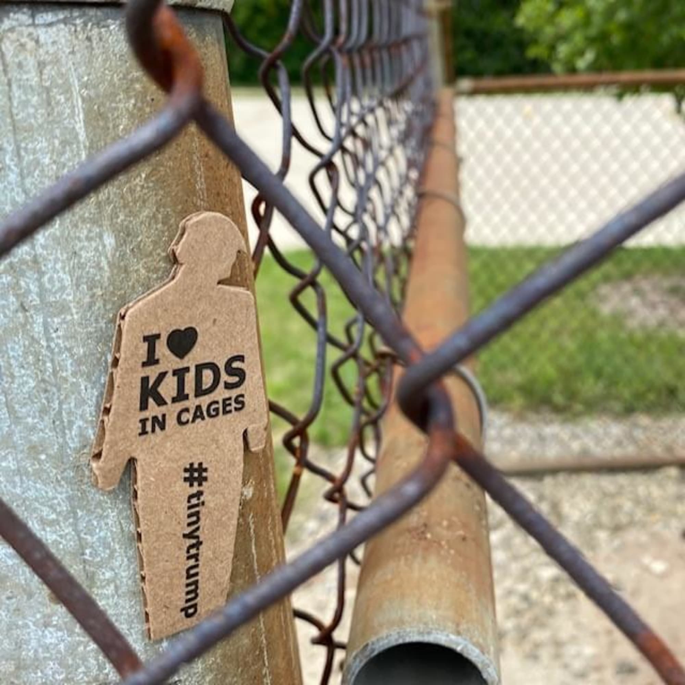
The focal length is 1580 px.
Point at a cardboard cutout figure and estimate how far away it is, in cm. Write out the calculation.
Pixel: (183, 421)
Edges: (170, 633), (197, 215)
Size in pixels = sqrt((197 - 170)**2 + (633 - 215)**2) = 419 px
Real size ~ 7.5 cm
Distance from the camera = focal length * real size / size in pixels = 1580 * 7.5 / 419 = 28.3 cm
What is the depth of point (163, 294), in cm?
27.4
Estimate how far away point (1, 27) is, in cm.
25.5
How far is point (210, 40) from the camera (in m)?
0.287
